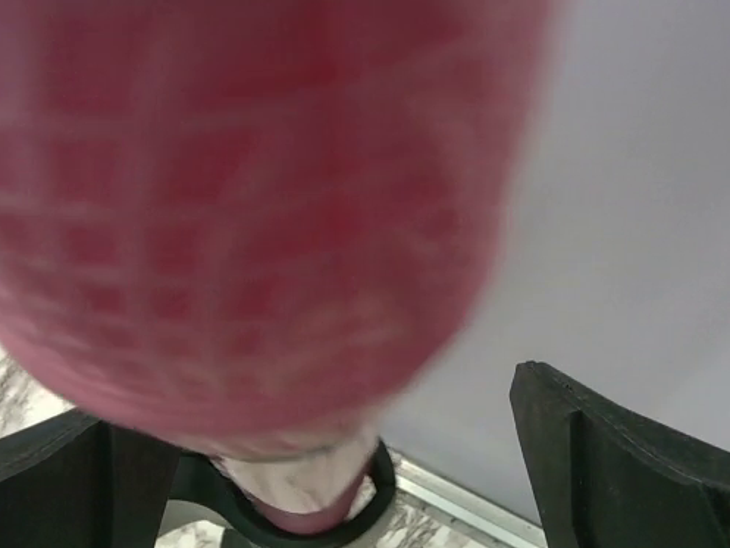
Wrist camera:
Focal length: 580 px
**Question:** Which is nearest the camera out of the surface at 373,520 and the surface at 686,369?
**Answer:** surface at 373,520

**Question:** How far does the surface at 152,525 sit from the surface at 373,520, in inches? Roughly is fine.
**Answer:** 2

**Question:** What's the camera depth reading for the surface at 635,325, in inches? Roughly is fine.
**Answer:** 9

**Question:** At what distance from the camera does the surface at 152,525 appear, in inches? Roughly is fine.
**Answer:** 5

**Question:** Distance, the surface at 635,325 to the surface at 46,531, in inches? Roughly is fine.
**Answer:** 9

**Question:** How far does the camera sit from the surface at 46,531, in inches? Roughly is fine.
**Answer:** 3

**Question:** What's the depth to the surface at 714,470, in inches? Roughly is fine.
**Answer:** 3

**Question:** please estimate depth for the surface at 463,510
Use inches. Roughly is fine.
**Answer:** 18

